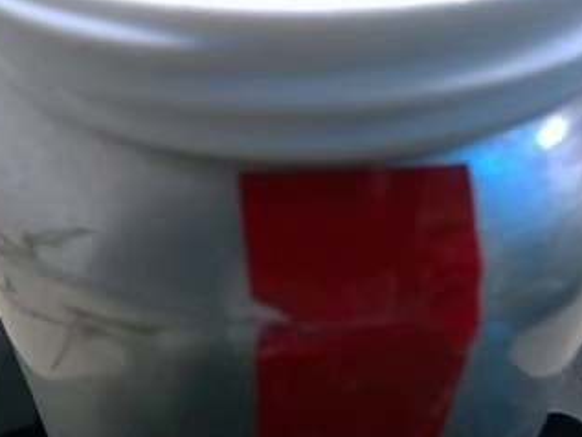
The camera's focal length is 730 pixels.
Along the viewing direction, how far away is the surface at column 327, row 425? Answer: 2.5 in.
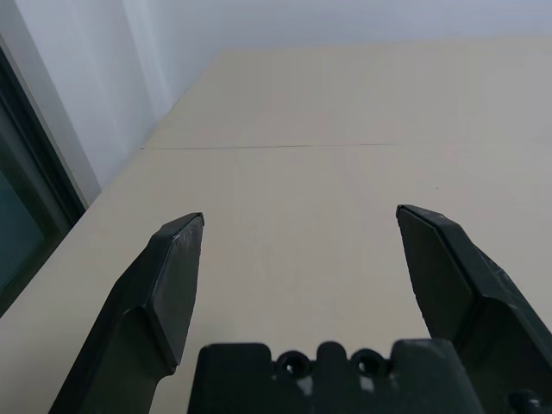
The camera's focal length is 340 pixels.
Along the viewing direction, how far away is the surface at column 153, row 281? Answer: 3.2 in.
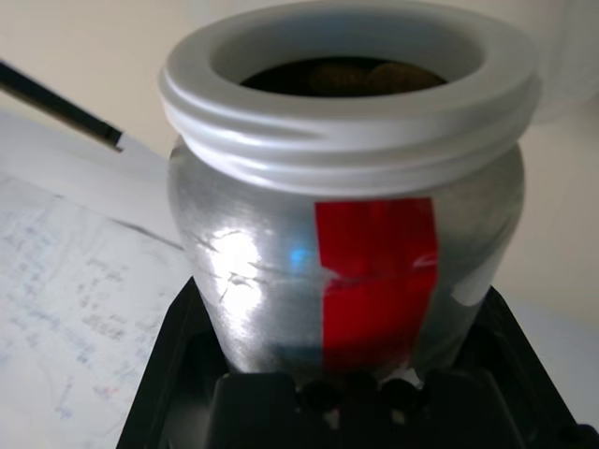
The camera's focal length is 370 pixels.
Along the viewing direction, how far away is the surface at column 318, row 358? Answer: 2.7 in.
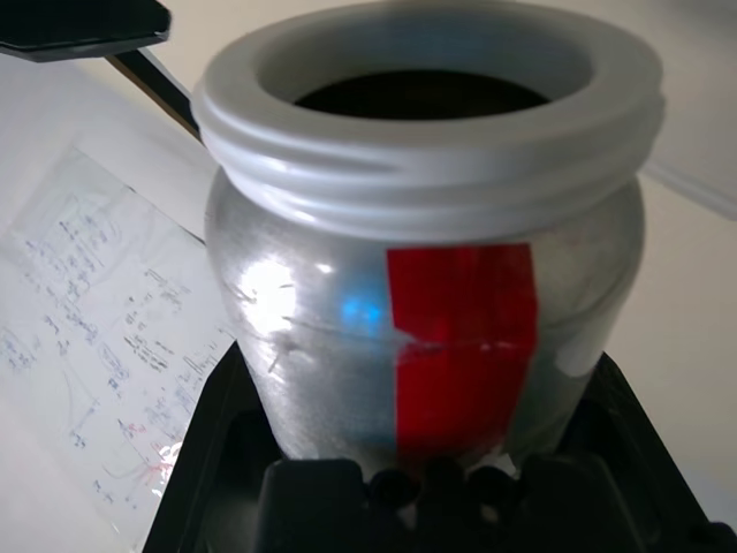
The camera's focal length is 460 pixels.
Along the viewing direction, how far away is the surface at column 438, row 423? Answer: 2.6 in.
